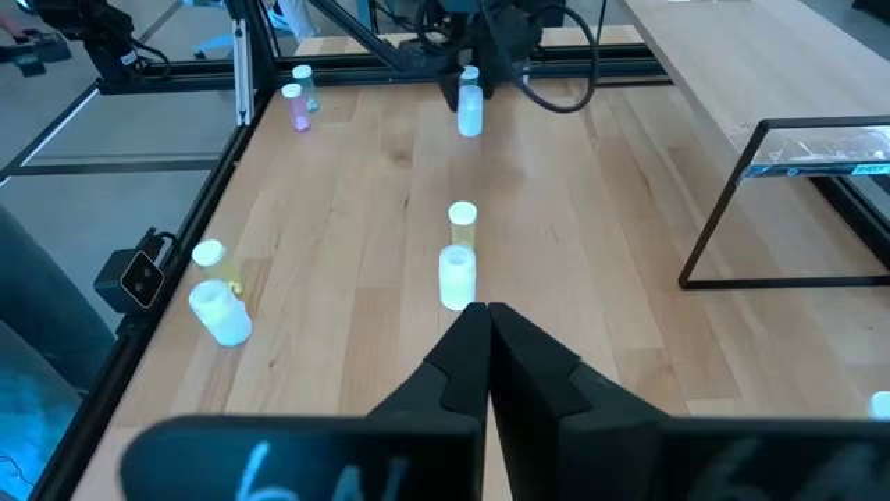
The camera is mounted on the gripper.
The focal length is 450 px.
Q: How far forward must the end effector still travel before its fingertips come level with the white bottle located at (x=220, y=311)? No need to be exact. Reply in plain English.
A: Something like 24 cm.
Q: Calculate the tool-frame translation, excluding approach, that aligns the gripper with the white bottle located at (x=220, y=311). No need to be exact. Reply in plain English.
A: Move 20 cm left and 13 cm down.
